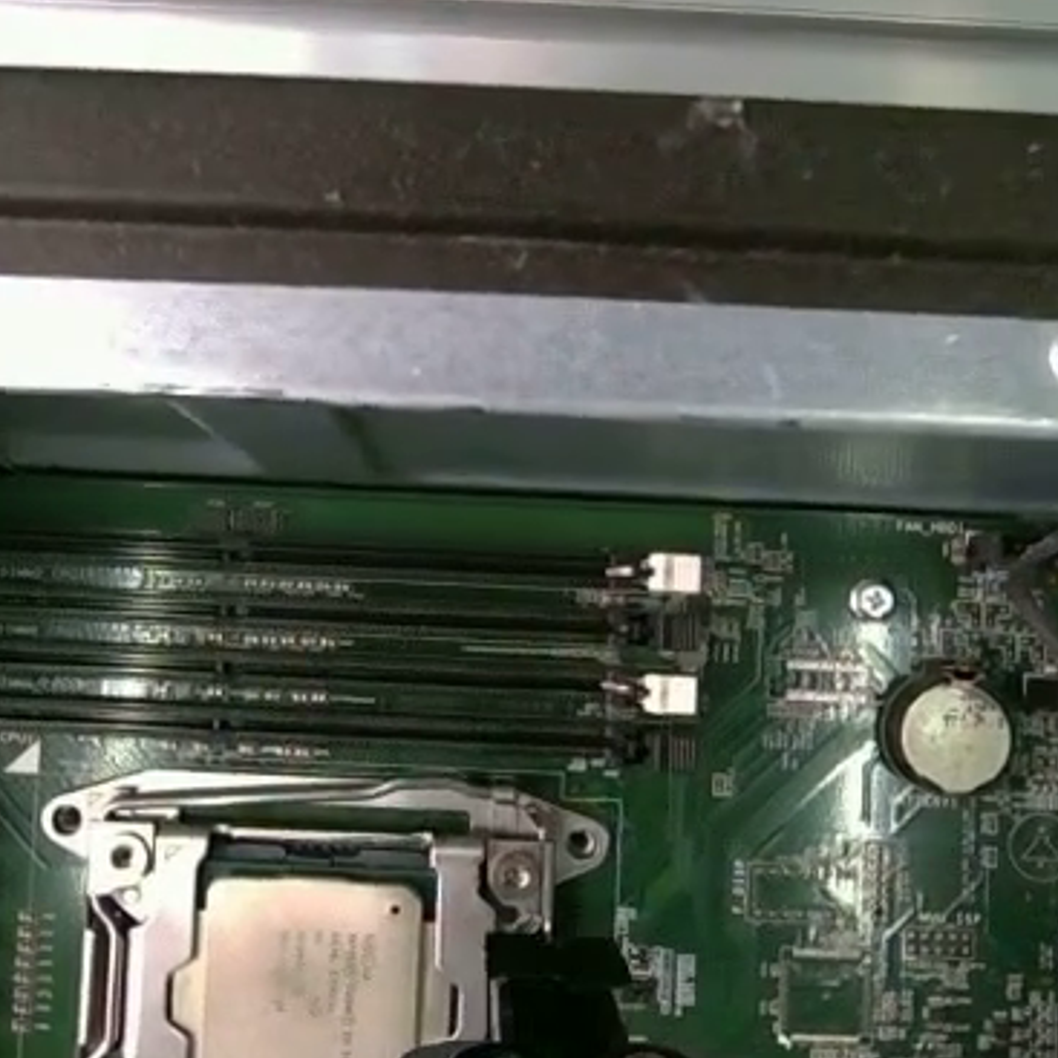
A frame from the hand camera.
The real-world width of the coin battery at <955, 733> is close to 2.4 centimetres.
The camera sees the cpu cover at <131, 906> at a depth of 20.4 centimetres.
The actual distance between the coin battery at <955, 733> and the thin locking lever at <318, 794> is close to 11.5 centimetres.
